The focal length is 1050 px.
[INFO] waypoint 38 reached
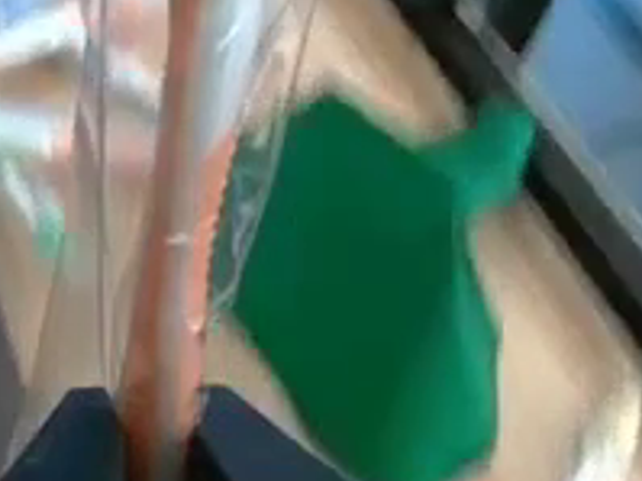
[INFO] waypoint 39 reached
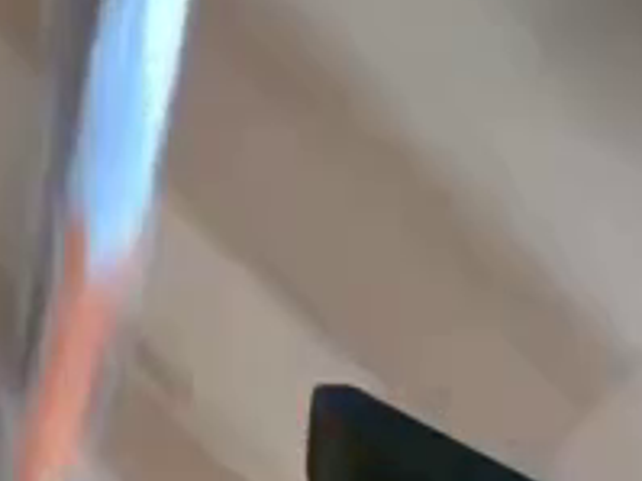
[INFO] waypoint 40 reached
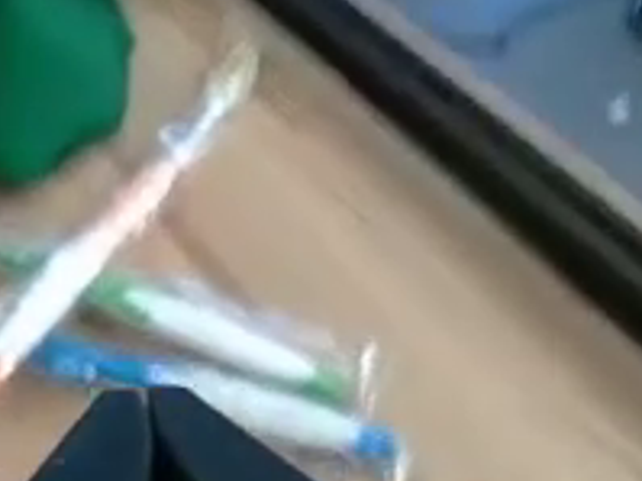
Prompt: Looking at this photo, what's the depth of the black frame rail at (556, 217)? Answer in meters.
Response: The black frame rail at (556, 217) sits about 0.357 m away.

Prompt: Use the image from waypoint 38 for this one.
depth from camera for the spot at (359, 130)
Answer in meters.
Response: The camera is 0.425 m from the spot at (359, 130).

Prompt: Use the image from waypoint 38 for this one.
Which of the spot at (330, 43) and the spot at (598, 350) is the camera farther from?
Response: Looks like the spot at (330, 43).

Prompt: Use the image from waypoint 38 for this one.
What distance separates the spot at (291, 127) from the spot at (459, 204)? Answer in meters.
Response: It comes to 0.090 m.

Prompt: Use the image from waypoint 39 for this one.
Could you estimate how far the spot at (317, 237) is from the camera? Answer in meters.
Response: The spot at (317, 237) sits about 0.183 m away.

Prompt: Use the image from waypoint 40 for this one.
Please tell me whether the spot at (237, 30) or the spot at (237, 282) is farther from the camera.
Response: The spot at (237, 30), I'd say.

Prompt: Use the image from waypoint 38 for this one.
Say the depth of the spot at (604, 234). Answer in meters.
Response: Approximately 0.473 m.

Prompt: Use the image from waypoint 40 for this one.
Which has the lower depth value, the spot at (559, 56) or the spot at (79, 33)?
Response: The closer one is the spot at (79, 33).

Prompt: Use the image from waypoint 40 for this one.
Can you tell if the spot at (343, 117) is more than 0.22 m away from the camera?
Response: yes

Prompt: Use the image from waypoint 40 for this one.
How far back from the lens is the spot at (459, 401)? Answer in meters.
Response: The spot at (459, 401) sits about 0.316 m away.

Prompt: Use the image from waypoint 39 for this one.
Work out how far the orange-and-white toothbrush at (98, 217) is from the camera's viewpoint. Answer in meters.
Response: The depth is 0.168 m.

